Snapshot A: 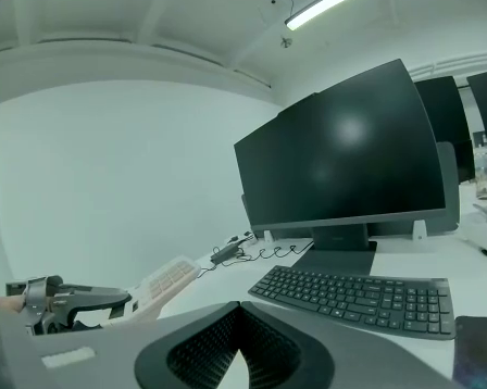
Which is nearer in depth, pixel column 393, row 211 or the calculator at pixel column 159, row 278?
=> The calculator at pixel column 159, row 278.
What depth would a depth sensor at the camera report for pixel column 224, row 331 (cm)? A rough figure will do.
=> 7 centimetres.
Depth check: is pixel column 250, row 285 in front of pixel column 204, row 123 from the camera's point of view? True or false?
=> True.
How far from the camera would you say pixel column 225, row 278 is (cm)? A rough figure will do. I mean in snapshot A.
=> 48 centimetres.
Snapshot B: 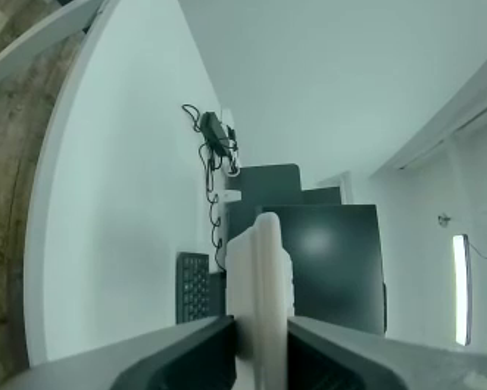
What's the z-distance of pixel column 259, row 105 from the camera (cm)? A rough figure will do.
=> 147 centimetres.
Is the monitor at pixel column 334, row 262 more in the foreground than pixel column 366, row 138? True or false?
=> True.
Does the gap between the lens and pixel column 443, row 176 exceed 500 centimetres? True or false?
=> False.
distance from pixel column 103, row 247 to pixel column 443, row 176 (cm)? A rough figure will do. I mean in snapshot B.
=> 355 centimetres.
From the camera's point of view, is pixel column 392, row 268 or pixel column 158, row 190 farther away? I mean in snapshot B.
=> Pixel column 392, row 268.
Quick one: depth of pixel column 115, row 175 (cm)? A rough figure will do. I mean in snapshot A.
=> 108 centimetres.
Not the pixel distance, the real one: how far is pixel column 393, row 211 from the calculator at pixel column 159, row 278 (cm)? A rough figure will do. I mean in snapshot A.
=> 42 centimetres.
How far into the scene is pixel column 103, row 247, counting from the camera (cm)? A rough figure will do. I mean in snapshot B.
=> 19 centimetres.
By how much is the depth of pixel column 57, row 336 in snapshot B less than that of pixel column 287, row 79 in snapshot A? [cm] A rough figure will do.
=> 271 centimetres.
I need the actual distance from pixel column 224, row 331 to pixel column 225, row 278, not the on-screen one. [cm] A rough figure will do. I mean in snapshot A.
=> 45 centimetres.
